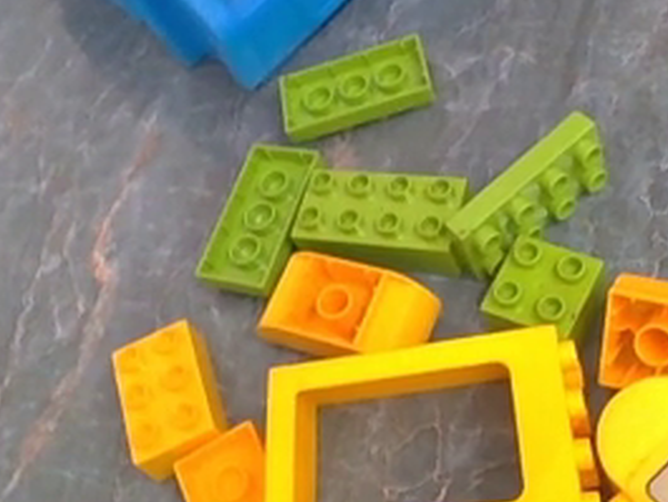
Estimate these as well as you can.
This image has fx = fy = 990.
The real width of the orange brick near x=172, y=414 is roughly 3.5cm.
The orange brick near x=172, y=414 lies at roughly 35.0cm from the camera.
